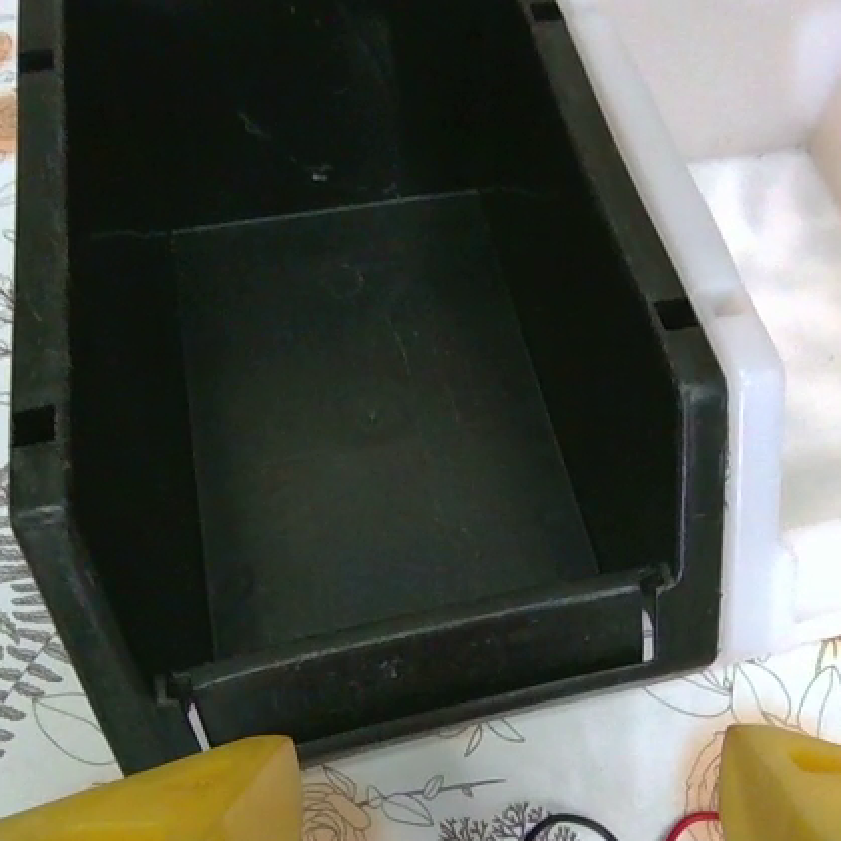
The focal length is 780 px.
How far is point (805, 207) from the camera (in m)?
0.264
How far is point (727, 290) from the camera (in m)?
0.143
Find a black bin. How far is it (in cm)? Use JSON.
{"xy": [372, 392], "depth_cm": 22.1}
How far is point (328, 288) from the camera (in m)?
0.235
